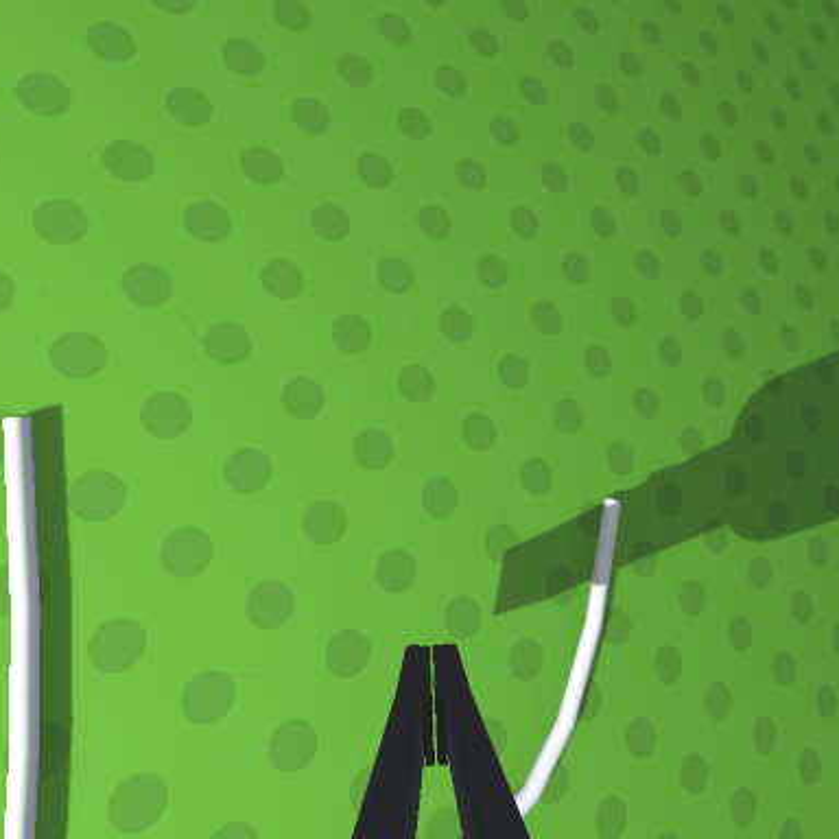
- Horizontal alignment with point (802, 92) requires moving which way, left or right?
a: right
b: left
- a: right
- Quick one: in the hand's frame, is point (778, 813) up or down from the tool line, and how far?
a: 104 millimetres down
b: 104 millimetres up
- a: 104 millimetres down
- Point (435, 280): how do the jaws need to move on all three axes to get there?
a: 3 millimetres to the right, 122 millimetres up, 75 millimetres forward
b: 3 millimetres to the right, 122 millimetres down, 75 millimetres forward
- a: 3 millimetres to the right, 122 millimetres up, 75 millimetres forward
- What advance is still needed to bring the fingertips level with point (802, 92)?
a: 104 millimetres
b: 51 millimetres
c: 211 millimetres
- c: 211 millimetres
- I need to line up with point (778, 813). How far sideways?
a: 151 millimetres to the left
b: 151 millimetres to the right
- b: 151 millimetres to the right
